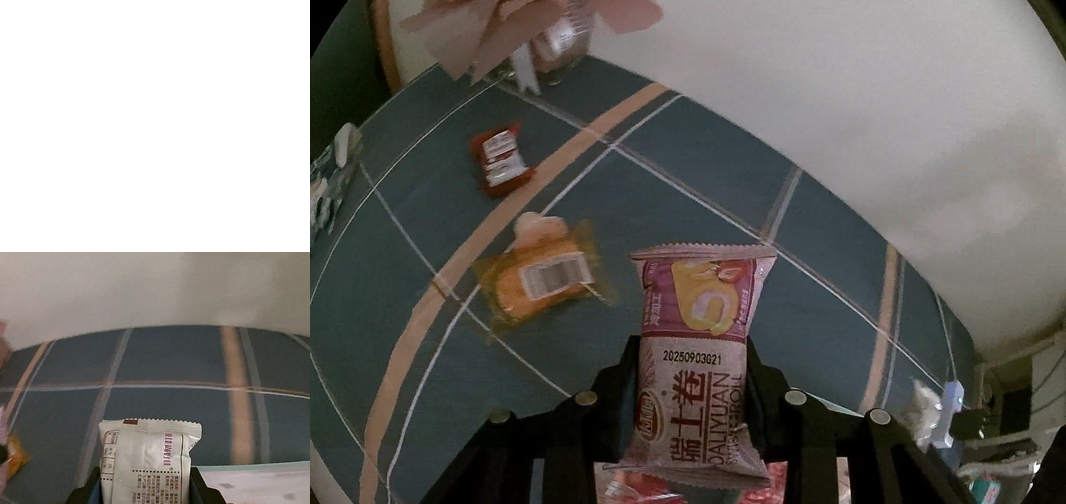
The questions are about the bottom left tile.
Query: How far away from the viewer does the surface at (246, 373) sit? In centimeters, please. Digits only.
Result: 28.8
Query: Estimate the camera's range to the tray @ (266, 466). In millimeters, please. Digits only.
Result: 189
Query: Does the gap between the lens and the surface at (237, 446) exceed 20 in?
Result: No
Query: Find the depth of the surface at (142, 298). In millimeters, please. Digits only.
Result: 357
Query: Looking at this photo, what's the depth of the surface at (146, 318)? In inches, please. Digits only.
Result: 15.2
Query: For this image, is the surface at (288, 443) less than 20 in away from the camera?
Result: Yes
